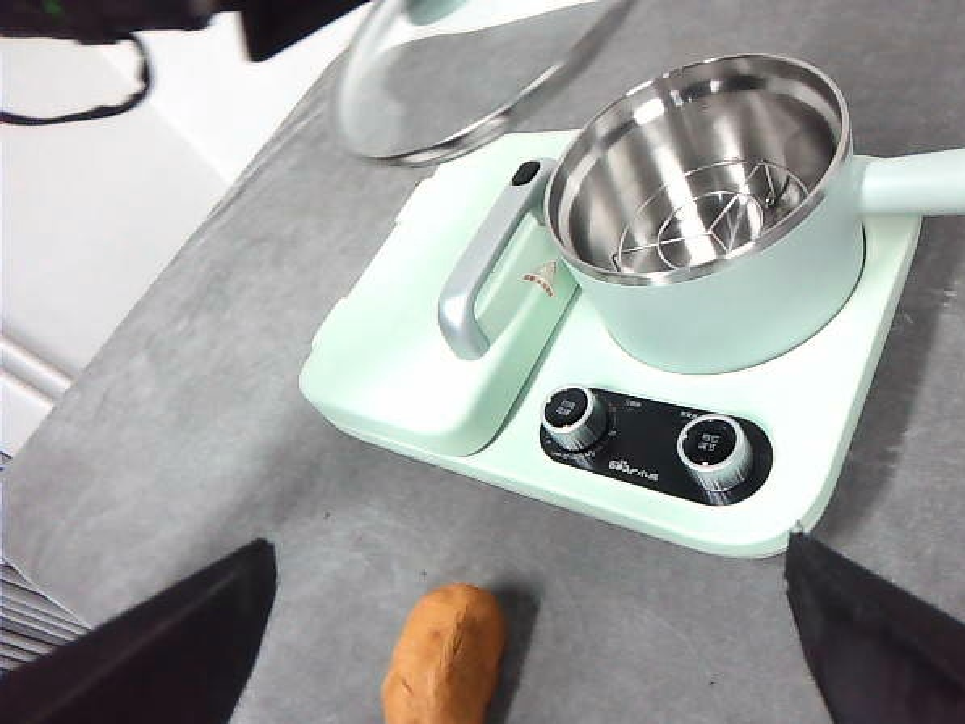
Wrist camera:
Q: Which side edge, left or right, would the knob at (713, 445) leave the frame through if it took the shortest horizontal path out?
A: right
Q: If a robot correctly reported which side of the knob the potato is on, what did it report, right or left?
A: left
Q: Moving your eyes downward from the top of the picture, which do you hit first: the potato or the knob?
A: the knob
